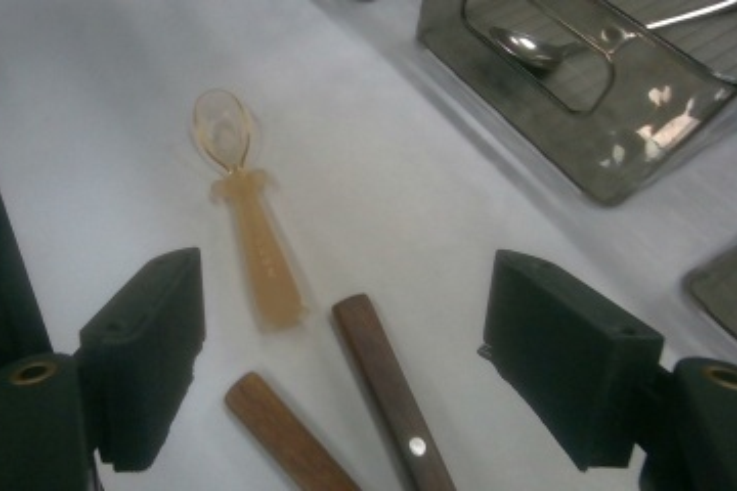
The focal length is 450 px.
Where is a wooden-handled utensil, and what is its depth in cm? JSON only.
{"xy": [361, 328], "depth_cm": 17.8}
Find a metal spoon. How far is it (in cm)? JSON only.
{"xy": [535, 54], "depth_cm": 19.8}
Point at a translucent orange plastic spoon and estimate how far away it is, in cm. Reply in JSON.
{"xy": [222, 117], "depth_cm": 24.5}
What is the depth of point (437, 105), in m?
0.244
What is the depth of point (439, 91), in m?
0.249
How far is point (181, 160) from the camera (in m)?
0.232
